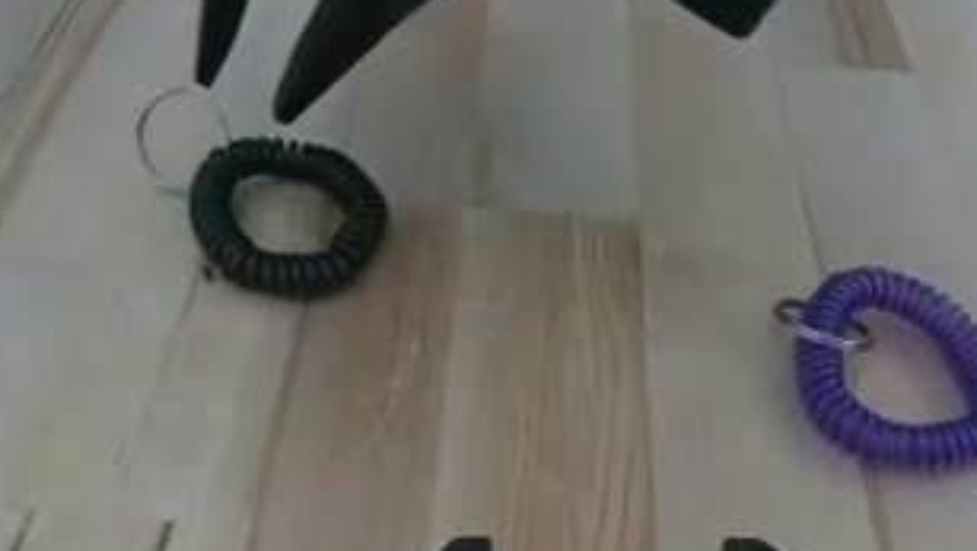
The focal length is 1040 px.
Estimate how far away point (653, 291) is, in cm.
24.5
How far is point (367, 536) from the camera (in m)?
0.197
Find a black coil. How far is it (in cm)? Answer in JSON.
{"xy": [310, 275], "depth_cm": 23.3}
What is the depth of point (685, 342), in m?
0.234
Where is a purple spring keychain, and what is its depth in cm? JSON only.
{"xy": [953, 444], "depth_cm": 21.2}
